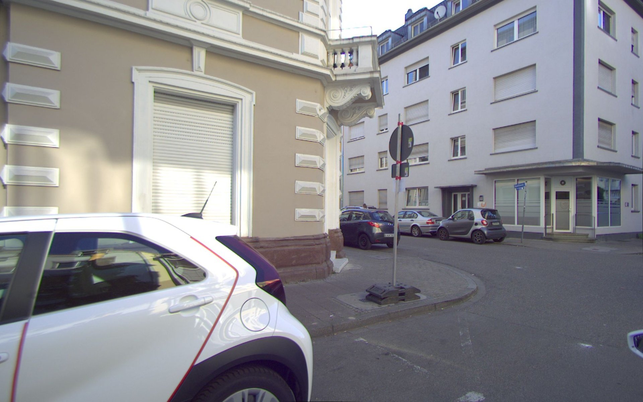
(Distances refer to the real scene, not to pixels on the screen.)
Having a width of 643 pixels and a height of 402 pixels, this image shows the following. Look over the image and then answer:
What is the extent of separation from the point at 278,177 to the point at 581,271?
7425mm

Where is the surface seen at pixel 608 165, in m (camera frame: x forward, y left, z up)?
(15.81, -13.62, 1.72)

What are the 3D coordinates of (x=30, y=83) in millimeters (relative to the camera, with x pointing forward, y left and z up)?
(4560, 4062, 1592)

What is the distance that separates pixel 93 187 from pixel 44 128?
96cm

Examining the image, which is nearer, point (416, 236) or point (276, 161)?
point (276, 161)

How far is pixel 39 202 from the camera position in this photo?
15.1 feet

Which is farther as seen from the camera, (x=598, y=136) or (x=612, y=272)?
(x=598, y=136)

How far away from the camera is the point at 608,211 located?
657 inches

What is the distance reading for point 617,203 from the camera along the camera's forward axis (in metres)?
17.2

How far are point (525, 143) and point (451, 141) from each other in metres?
5.16

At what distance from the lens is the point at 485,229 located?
47.1 ft

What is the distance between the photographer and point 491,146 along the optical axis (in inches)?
713

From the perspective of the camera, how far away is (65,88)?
15.7 feet

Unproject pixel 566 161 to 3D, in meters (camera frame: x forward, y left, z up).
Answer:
(14.46, -10.64, 1.77)

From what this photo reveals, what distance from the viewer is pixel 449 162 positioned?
66.1 feet

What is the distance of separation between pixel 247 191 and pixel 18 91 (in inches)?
135

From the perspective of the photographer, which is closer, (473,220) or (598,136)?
(473,220)

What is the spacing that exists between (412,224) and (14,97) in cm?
1653

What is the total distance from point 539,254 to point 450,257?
2.99 m

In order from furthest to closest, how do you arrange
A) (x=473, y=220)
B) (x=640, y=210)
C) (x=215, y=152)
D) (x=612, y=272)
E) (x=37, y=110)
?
(x=640, y=210)
(x=473, y=220)
(x=612, y=272)
(x=215, y=152)
(x=37, y=110)

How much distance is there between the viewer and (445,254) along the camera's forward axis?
10.7m

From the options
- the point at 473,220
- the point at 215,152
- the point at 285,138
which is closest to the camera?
the point at 215,152

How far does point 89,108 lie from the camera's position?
491cm
